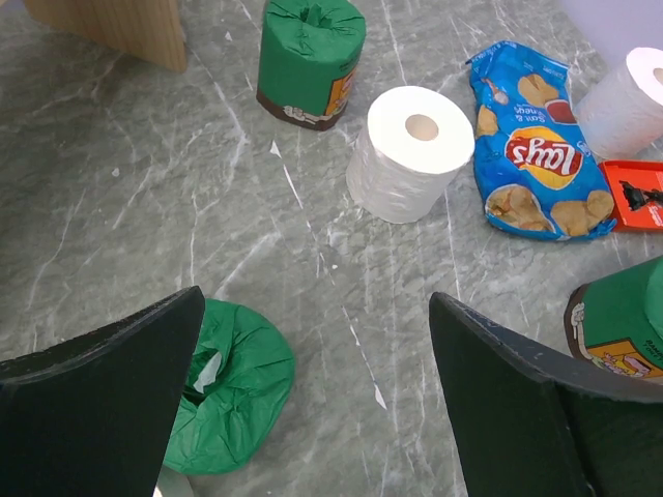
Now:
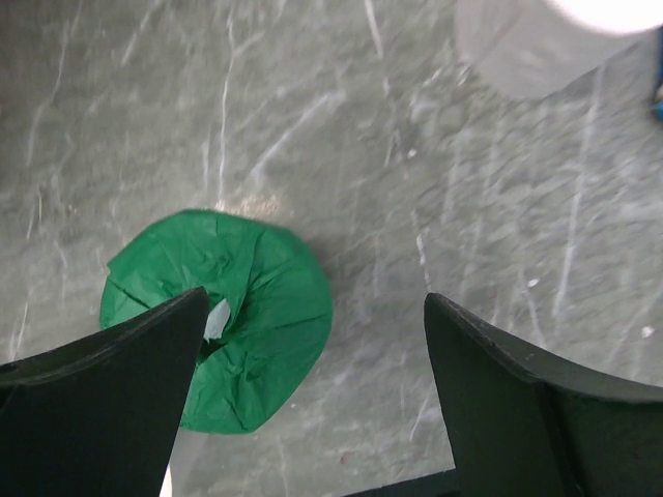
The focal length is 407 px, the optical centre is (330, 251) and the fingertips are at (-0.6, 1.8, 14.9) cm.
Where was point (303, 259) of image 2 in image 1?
[268, 323]
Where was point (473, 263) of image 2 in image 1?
[397, 339]
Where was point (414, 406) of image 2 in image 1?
[377, 471]
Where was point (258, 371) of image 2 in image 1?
[244, 406]
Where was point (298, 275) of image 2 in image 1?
[266, 332]
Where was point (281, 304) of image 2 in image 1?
[256, 351]
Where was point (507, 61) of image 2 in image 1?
[383, 199]
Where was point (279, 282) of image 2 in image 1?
[253, 337]
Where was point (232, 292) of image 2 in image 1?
[222, 344]
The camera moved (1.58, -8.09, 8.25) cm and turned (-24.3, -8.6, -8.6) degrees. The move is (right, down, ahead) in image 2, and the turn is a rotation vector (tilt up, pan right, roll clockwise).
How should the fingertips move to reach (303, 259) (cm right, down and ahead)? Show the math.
Same point in image 1: (268, 323)
Lens distortion: small
Corrected for the turn = (268, 323) rotated by (24.3, 8.6, 8.6) degrees = (333, 142)
Parallax in y = 142 − 259 = -117 px
Pixels from centre = 142 − 251 = -109 px
Depth = (focal length × move down − pixels from centre × move ahead) / parallax = (407 × (-8.09) − (-109) × 8.25) / (-117) = (-3292.63 − (-899.25)) / (-117) = -2393.38 / (-117) = 20.5 cm
Right of the camera = (x − centre x) × depth / focal length = (303 − 330) × 20.5 / 407 = -1.4 cm
Down from the camera = (y − centre y) × depth / focal length = (259 − 251) × 20.5 / 407 = 0.4 cm
From the fingertips = (right, down, depth) − fingertips = (-1.4, 0.4, 20.5) − (-0.6, 1.8, 14.9) = (-0.8, -1.4, 5.6) cm
Would closing now pinch that exact spot? no
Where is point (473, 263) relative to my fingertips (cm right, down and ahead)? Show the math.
Same point in image 1: (397, 339)
Lens distortion: small
Corrected for the turn = (397, 339) rotated by (24.3, 8.6, 8.6) degrees = (461, 178)
Parallax in y = 178 − 263 = -85 px
Pixels from centre = 178 − 251 = -73 px
Depth = (focal length × move down − pixels from centre × move ahead) / parallax = (407 × (-8.09) − (-73) × 8.25) / (-85) = (-3292.63 − (-602.25)) / (-85) = -2690.38 / (-85) = 31.7 cm
Right of the camera = (x − centre x) × depth / focal length = (473 − 330) × 31.7 / 407 = 11.1 cm
Down from the camera = (y − centre y) × depth / focal length = (263 − 251) × 31.7 / 407 = 0.9 cm
From the fingertips = (right, down, depth) − fingertips = (11.1, 0.9, 31.7) − (-0.6, 1.8, 14.9) = (11.7, -0.9, 16.8) cm
Would closing now pinch that exact spot? no
